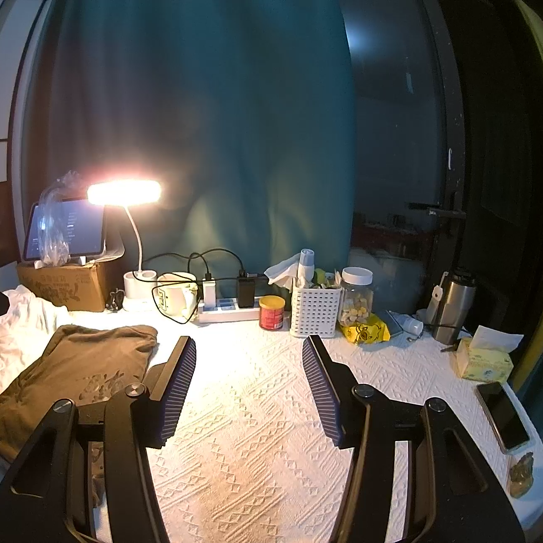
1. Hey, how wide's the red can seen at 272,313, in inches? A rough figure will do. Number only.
2
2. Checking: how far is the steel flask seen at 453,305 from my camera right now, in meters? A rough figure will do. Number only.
0.42
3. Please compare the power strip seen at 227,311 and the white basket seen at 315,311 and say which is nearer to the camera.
white basket
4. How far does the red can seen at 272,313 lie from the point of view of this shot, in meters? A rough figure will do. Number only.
0.54
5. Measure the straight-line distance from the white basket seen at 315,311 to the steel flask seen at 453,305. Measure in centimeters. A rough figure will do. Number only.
31
